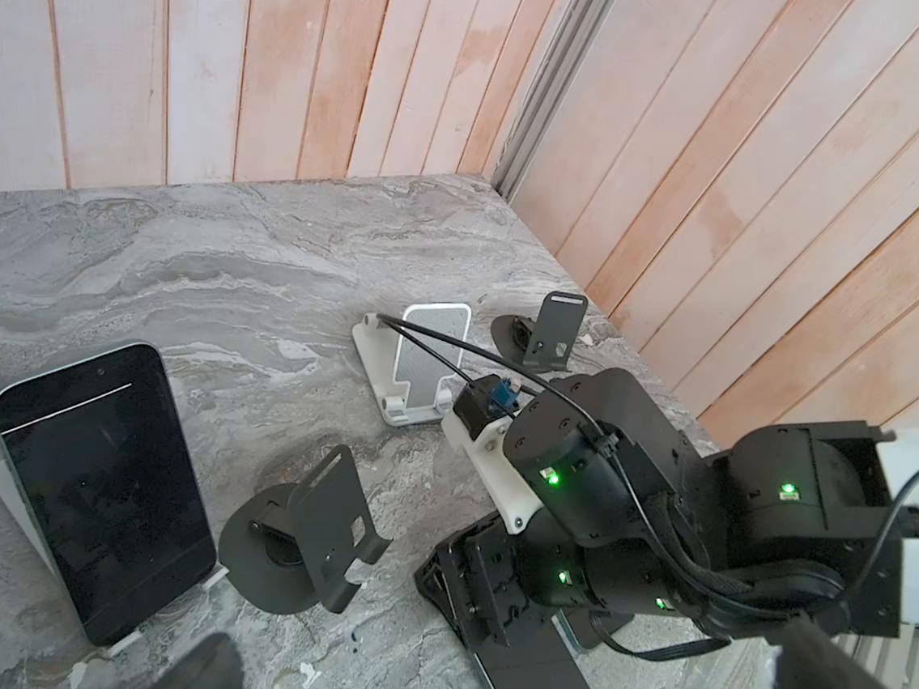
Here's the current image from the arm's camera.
If the empty black stand at <310, 534> had to be moved to sit on the centre marker, should it go right or left?
right
From the camera's view, is it false that the leaning phone is to the right of the gripper?
yes
If the camera rolled a full turn around its lens axis, which side of the image would the empty black stand at <310, 534> be on, left or right?
left
